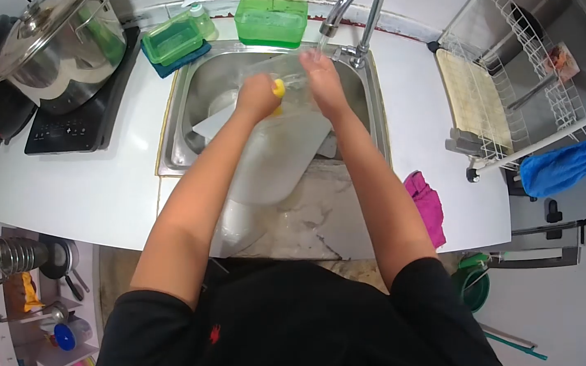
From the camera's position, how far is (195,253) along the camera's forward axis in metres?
0.257

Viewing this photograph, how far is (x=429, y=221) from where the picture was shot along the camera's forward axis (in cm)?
44.4

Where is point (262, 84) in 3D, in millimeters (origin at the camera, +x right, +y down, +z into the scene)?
(-50, -169, 407)

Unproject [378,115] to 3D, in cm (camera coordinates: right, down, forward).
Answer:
(19.0, -14.8, 52.1)

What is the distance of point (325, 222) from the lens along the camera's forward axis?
0.451m

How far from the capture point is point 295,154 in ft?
1.601

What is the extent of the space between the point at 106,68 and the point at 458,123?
85.8cm

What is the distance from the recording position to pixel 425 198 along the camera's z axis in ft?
1.481

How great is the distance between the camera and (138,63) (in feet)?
1.613

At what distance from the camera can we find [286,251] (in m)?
0.434

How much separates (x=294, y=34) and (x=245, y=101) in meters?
0.269

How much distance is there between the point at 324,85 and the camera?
33.9 cm

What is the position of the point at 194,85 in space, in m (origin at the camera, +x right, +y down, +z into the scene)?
(-0.223, -0.229, 0.518)

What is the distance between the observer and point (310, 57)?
1.206 ft
